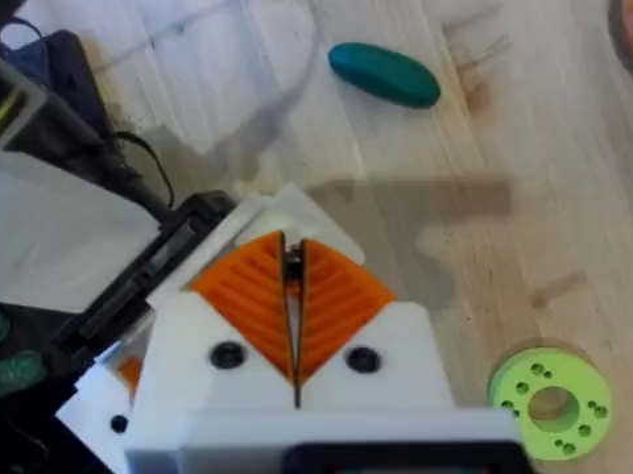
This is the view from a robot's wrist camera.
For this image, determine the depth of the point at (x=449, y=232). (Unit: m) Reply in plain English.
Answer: About 0.403 m from the camera.
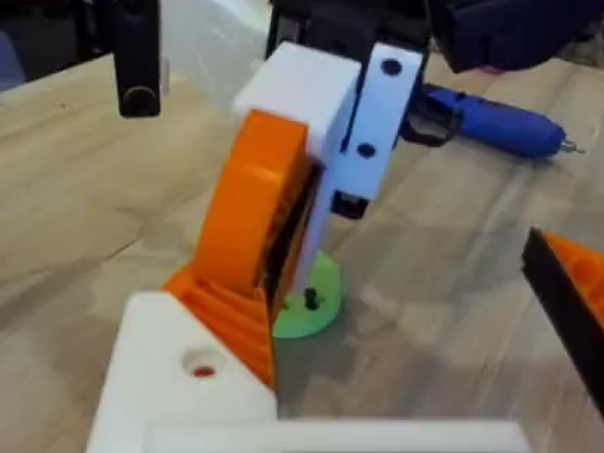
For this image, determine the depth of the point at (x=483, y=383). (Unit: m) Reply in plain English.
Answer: About 0.364 m from the camera.
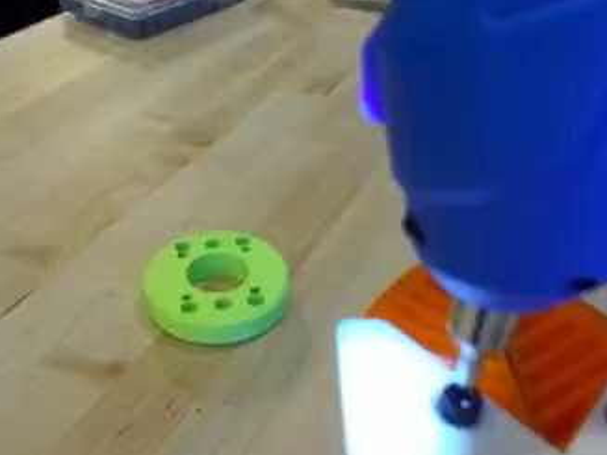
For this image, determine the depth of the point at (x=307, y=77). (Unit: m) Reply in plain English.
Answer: About 0.705 m from the camera.
